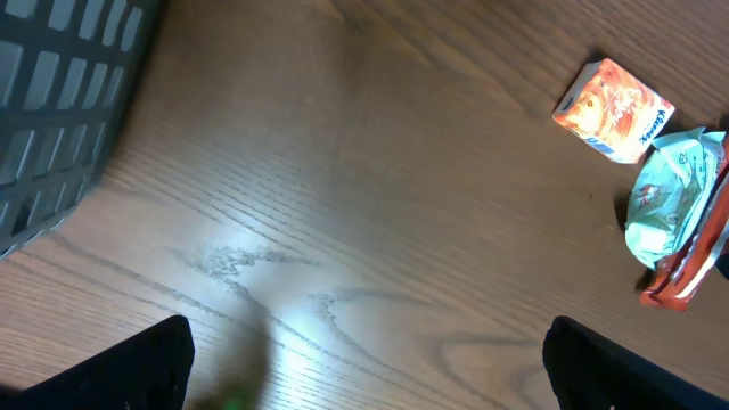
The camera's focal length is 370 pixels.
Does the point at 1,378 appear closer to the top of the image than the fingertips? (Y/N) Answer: N.
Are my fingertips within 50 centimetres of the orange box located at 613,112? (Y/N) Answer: Y.
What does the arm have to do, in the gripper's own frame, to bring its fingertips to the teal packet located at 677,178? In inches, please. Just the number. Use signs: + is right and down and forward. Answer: 10.2, 1.6, 8.4
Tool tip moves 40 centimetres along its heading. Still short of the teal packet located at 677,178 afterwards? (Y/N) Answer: N.
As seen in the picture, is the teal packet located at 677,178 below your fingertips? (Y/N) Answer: N.
